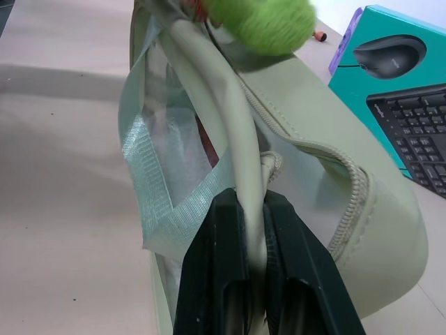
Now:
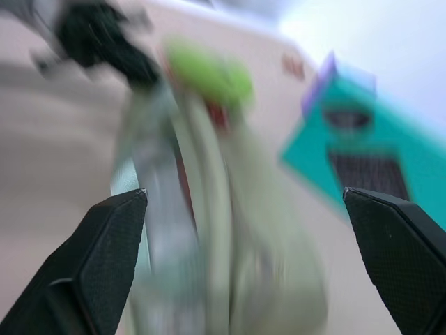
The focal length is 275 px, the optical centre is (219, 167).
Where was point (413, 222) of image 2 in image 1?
on the gripper
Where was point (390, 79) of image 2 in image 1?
[431, 16]
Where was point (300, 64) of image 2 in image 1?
[321, 28]
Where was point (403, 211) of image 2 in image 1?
on the gripper
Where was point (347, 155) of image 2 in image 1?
[396, 96]
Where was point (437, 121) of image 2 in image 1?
out of view
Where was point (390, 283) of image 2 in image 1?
on the gripper
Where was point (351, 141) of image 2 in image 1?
[400, 77]
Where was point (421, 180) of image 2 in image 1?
out of view
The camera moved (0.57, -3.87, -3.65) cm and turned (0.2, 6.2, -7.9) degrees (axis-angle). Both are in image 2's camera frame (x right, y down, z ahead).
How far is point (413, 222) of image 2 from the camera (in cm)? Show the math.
In image 1: it moves with the camera, so can't triangulate
Depth by eye ≈ 6.8 cm
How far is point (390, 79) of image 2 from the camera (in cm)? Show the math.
In image 1: (431, 16)
Lens distortion: small
Without the rotation = (431, 16) rotated by (-0.2, -6.2, 7.9) degrees = (403, 55)
Parallax in y = 55 - 79 = -24 px
Pixels from centre = 55 - 167 = -112 px
Depth = (focal length · move down - pixels from centre · move ahead) / parallax = (275 · (-3.87) - (-112) · (-3.65)) / (-24) = (-1064.25 - 408.8) / (-24) = -1473.05 / (-24) = 61.4 cm
